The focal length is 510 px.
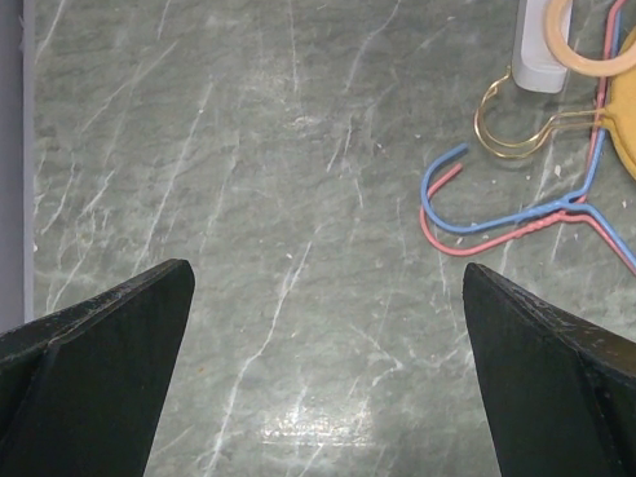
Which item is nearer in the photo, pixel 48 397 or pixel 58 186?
pixel 48 397

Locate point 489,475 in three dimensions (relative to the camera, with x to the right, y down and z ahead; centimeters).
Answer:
(11.5, 15.8, 33.8)

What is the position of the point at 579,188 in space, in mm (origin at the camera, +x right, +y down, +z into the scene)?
(174, -33, 325)

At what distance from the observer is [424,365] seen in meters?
0.34

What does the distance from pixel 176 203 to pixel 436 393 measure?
0.724ft

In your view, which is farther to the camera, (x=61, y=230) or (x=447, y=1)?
(x=61, y=230)

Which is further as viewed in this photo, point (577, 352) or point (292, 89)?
point (292, 89)

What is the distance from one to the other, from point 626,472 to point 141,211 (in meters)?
0.34

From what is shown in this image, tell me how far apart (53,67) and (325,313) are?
0.26 m

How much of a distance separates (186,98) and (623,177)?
30.3 centimetres

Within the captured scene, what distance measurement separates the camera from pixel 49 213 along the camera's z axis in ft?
1.21

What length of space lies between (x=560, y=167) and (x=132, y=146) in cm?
29.5

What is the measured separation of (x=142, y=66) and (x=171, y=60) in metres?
0.02

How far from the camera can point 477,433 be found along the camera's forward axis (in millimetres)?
338

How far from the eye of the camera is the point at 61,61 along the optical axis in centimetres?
36.6

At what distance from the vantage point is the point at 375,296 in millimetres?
344

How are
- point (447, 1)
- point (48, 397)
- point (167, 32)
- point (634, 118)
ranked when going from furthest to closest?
point (167, 32), point (447, 1), point (634, 118), point (48, 397)

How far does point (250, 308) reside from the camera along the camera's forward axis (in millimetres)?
354

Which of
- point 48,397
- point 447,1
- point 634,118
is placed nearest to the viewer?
point 48,397

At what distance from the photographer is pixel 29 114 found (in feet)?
1.22

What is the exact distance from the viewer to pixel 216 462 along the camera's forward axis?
0.36 m

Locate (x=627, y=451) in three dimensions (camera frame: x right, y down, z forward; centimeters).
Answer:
(4.5, 3.1, 7.2)

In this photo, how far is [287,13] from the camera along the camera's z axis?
1.135 ft
